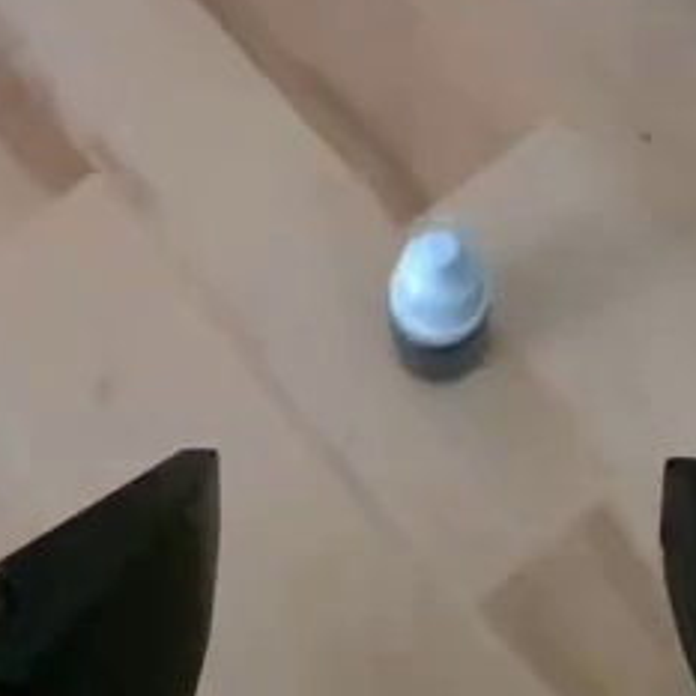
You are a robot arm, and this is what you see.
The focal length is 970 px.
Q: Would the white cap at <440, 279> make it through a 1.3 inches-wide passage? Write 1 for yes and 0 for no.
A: 1
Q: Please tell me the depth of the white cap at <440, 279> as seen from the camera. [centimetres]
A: Estimated at 16.0 centimetres.
